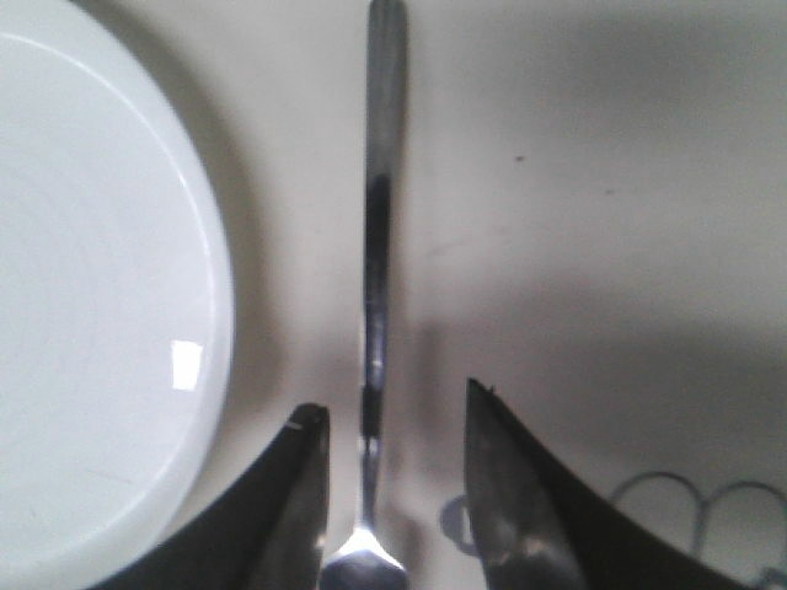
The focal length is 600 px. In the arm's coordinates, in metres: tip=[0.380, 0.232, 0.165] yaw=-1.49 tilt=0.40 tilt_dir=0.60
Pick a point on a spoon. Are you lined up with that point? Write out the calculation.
Spoon: at (362, 566)
Where the gripper would land: (441, 396)
Error right in the picture ≈ -0.019 m
Error up in the picture ≈ -0.041 m
Picture right, in the arm's axes = (cos(yaw), sin(yaw)) = (cos(-1.49), sin(-1.49)) = (0.081, -0.997)
Picture up, in the arm's axes = (-sin(yaw), cos(yaw)) = (0.997, 0.081)
Move = error right * picture right + error up * picture up = -0.019 * (0.081, -0.997) + (-0.041) * (0.997, 0.081) = (-0.042, 0.016) m
Target = tip + move = (0.380, 0.232) + (-0.042, 0.016) = (0.338, 0.248) m
Length of the move = sqrt((-0.042)^2 + 0.016^2) = 0.045 m
Lined up (within 0.02 m)? 0.045 >= 0.02, so no
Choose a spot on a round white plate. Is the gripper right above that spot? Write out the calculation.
Round white plate: at (116, 291)
Where the gripper would land: (441, 396)
Error right in the picture ≈ -0.089 m
Error up in the picture ≈ 0.030 m
Picture right, in the arm's axes = (cos(yaw), sin(yaw)) = (cos(-1.49), sin(-1.49)) = (0.081, -0.997)
Picture up, in the arm's axes = (-sin(yaw), cos(yaw)) = (0.997, 0.081)
Move = error right * picture right + error up * picture up = -0.089 * (0.081, -0.997) + 0.030 * (0.997, 0.081) = (0.023, 0.091) m
Target = tip + move = (0.380, 0.232) + (0.023, 0.091) = (0.403, 0.323) m
Length of the move = sqrt(0.023^2 + 0.091^2) = 0.094 m
Lined up (within 0.02 m)? 0.094 >= 0.02, so no
